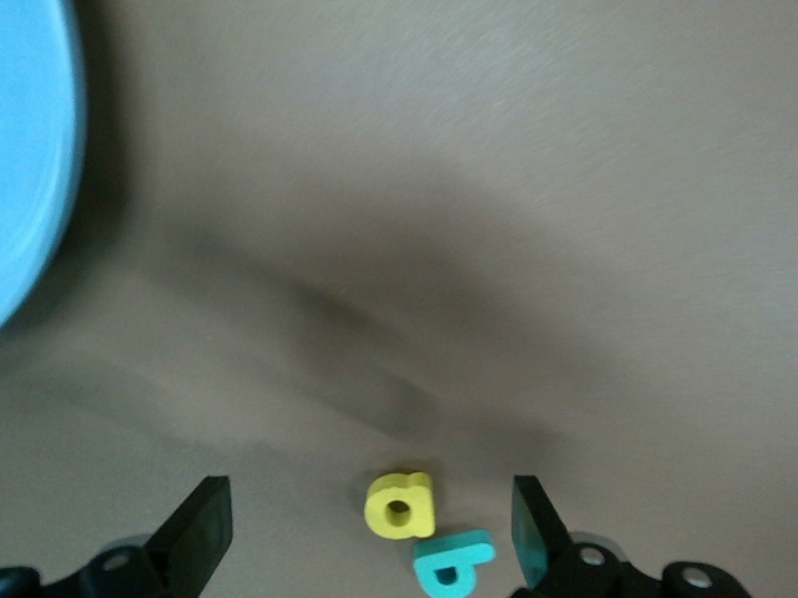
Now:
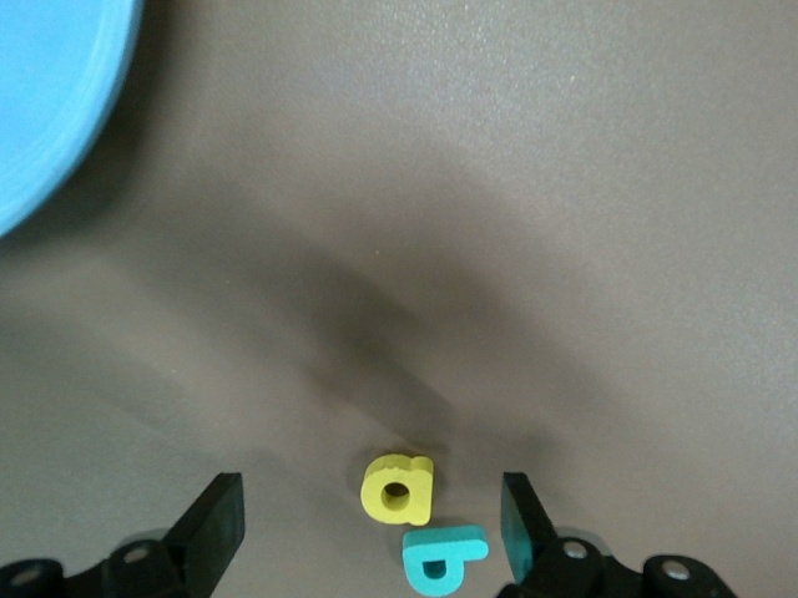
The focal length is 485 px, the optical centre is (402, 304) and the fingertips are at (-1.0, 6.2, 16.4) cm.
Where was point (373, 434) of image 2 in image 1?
[371, 456]
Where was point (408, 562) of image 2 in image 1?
[420, 572]
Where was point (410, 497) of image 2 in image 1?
[412, 513]
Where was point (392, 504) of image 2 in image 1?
[397, 520]
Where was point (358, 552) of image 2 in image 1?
[370, 567]
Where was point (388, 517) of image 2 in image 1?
[394, 533]
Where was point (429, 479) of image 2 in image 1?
[428, 493]
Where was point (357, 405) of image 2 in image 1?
[353, 428]
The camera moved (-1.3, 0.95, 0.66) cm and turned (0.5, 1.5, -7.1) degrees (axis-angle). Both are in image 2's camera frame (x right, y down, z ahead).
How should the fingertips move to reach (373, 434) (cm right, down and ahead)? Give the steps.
Match in image 1: (371, 456)
Lens distortion: small
Without the rotation = (371, 456) rotated by (-0.5, -1.5, 7.1) degrees = (339, 455)
Disparity in x = 339 - 373 = -34 px
Pixels from centre = 339 - 402 = -63 px
Depth = (focal length * move right - pixels from centre * move ahead) / disparity = (485 * (-1.3) - (-63) * 0.66) / (-34) = (-630.5 - (-41.58)) / (-34) = -588.92 / (-34) = 17.3 cm
Right of the camera = (x - centre x) * depth / focal length = (373 - 402) * 17.3 / 485 = -1.0 cm
Down from the camera = (y - centre y) * depth / focal length = (434 - 304) * 17.3 / 485 = 4.6 cm
From the fingertips = (right, down, depth) - fingertips = (-1.0, 4.6, 17.3) - (-1.0, 6.2, 16.4) = (0.0, -1.6, 0.9) cm
Between the fingers? maybe
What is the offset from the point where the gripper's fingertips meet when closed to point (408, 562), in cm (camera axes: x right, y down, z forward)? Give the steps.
Match in image 1: (420, 572)
Lens distortion: small
Without the rotation = (420, 572) rotated by (-0.5, -1.5, 7.1) degrees = (374, 577)
Disparity in x = 374 - 408 = -34 px
Pixels from centre = 374 - 402 = -28 px
Depth = (focal length * move right - pixels from centre * move ahead) / disparity = (485 * (-1.3) - (-28) * 0.66) / (-34) = (-630.5 - (-18.48)) / (-34) = -612.02 / (-34) = 18.0 cm
Right of the camera = (x - centre x) * depth / focal length = (408 - 402) * 18.0 / 485 = 0.2 cm
Down from the camera = (y - centre y) * depth / focal length = (562 - 304) * 18.0 / 485 = 9.6 cm
From the fingertips = (right, down, depth) - fingertips = (0.2, 9.6, 18.0) - (-1.0, 6.2, 16.4) = (1.2, 3.4, 1.6) cm
Between the fingers? no
